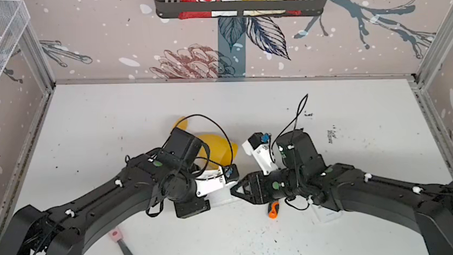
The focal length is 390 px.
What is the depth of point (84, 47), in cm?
118.9
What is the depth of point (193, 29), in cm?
115.2
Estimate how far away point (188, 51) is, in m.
1.208
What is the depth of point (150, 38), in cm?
116.9
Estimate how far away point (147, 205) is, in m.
0.614
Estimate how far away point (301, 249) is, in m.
0.893
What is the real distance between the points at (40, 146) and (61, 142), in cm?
6.1
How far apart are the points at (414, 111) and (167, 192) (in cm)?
86.1
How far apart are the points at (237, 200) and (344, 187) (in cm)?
28.8
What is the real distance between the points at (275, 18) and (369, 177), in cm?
63.7
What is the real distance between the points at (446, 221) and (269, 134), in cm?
40.5
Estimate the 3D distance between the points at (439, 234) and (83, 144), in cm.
87.9
